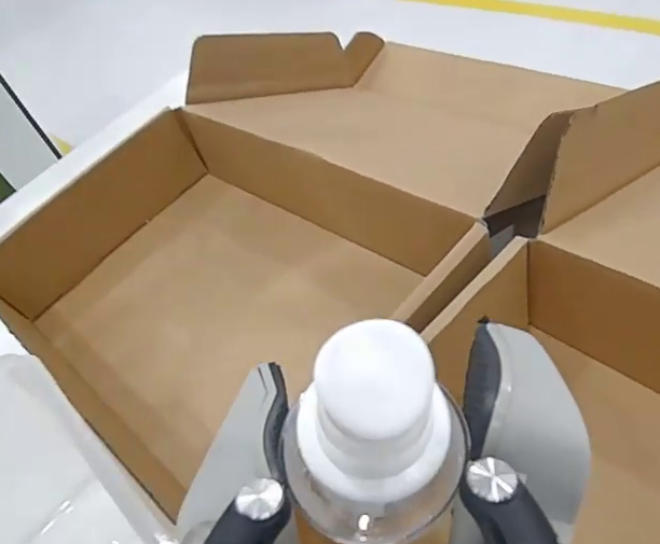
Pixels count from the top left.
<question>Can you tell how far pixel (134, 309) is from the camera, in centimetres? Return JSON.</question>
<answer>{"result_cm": 42.1}</answer>
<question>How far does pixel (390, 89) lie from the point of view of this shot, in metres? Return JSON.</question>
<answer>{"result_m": 0.555}</answer>
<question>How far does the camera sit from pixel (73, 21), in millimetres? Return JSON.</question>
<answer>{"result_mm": 3321}</answer>
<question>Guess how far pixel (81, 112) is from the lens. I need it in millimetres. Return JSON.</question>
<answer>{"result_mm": 2392}</answer>
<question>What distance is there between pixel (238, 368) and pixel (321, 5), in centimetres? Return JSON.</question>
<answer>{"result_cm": 240.5}</answer>
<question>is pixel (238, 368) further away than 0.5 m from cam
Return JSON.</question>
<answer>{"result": false}</answer>
